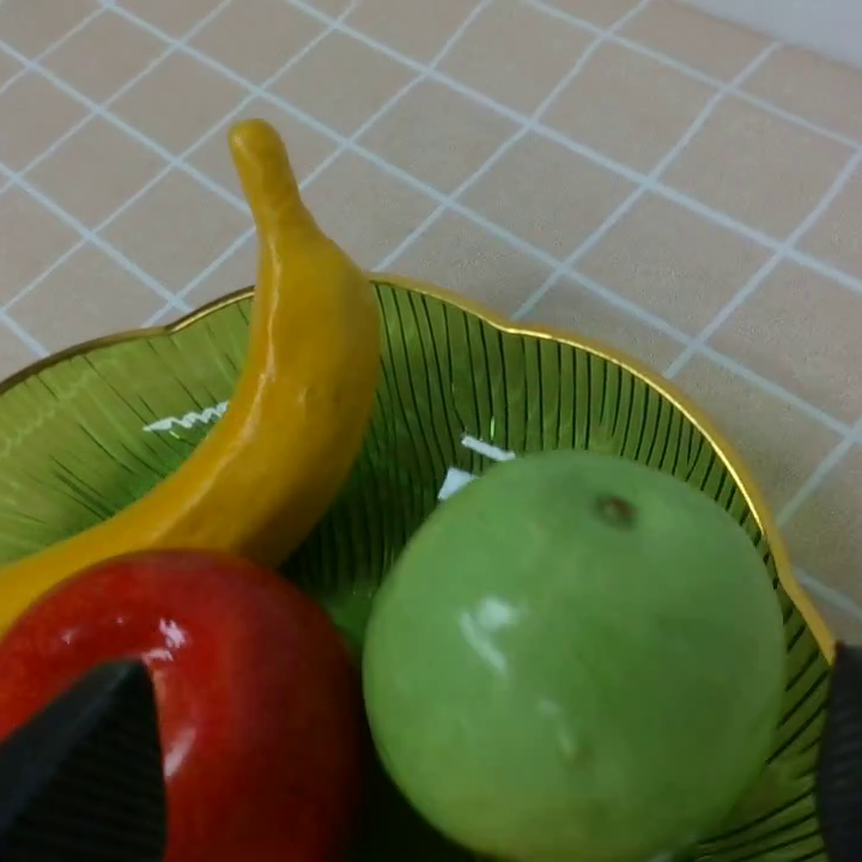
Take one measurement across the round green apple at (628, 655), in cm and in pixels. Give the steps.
True size ≈ 7.9 cm
Edges: (363, 655), (785, 655)
Apparent size = 785 − 363 = 422 px
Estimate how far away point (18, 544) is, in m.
0.295
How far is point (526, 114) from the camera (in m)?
0.390
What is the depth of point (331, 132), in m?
0.406
